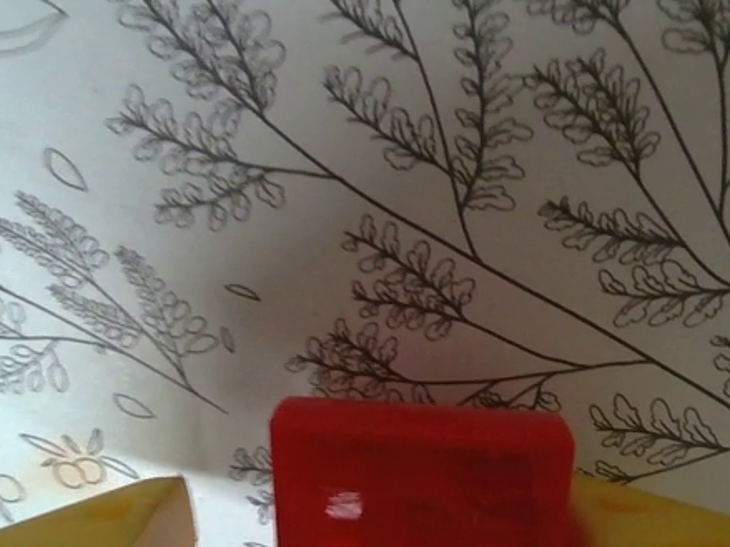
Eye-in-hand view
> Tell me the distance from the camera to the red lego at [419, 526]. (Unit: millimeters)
That's 82 mm.
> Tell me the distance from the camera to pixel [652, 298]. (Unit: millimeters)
That's 84 mm.
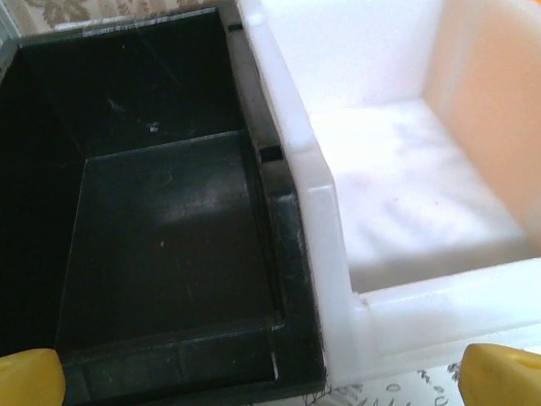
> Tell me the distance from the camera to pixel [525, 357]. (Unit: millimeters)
That's 83 mm.
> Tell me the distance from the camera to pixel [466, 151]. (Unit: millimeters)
That's 226 mm.
